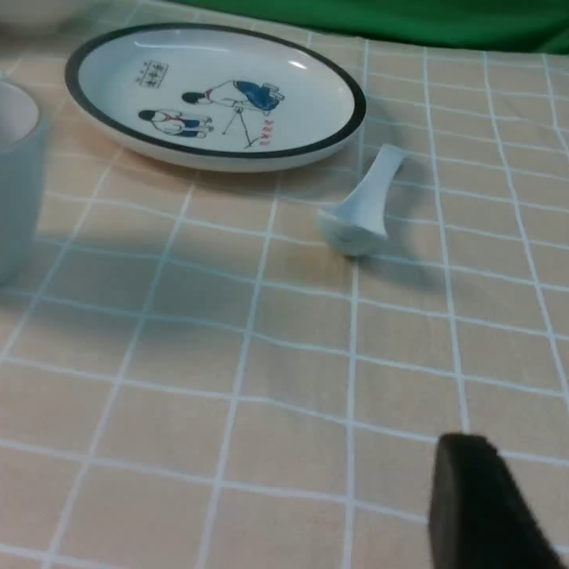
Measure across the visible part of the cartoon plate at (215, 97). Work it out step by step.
Real size ≈ 18.4 cm
Opposite edges: (65, 79), (364, 116)
Apparent size = √((364 − 65)² + (116 − 79)²) = 301 px
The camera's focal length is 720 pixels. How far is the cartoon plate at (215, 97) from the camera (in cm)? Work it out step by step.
Depth = focal length × real size / apparent size = 720 × 18.4 / 301 = 44.0 cm
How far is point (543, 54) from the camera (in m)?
0.620
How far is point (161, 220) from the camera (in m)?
0.379
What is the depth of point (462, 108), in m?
0.537
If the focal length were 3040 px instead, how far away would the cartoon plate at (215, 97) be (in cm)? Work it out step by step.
Depth = focal length × real size / apparent size = 3040 × 18.4 / 301 = 185.8 cm
